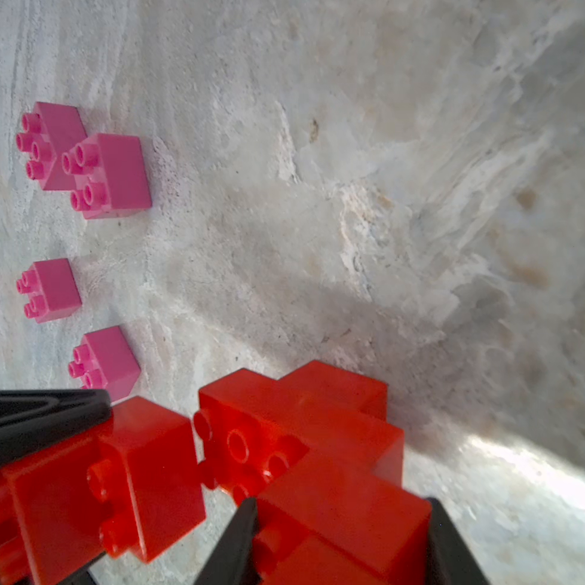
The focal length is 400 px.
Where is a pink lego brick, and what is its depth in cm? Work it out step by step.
Location: (47, 283)
Endpoints: (38, 261), (56, 318)
Size in pixels = sqrt((56 - 38)^2 + (318 - 261)^2) = 60 px
Actual size: about 3.6 cm
Distance from the camera = focal length * actual size / size in pixels = 400 * 3.6 / 60 = 24.0 cm
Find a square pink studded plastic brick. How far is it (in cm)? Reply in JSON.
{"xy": [107, 368], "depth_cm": 22.3}
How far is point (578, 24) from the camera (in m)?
0.085
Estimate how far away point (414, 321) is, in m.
0.121
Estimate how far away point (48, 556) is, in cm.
10.2
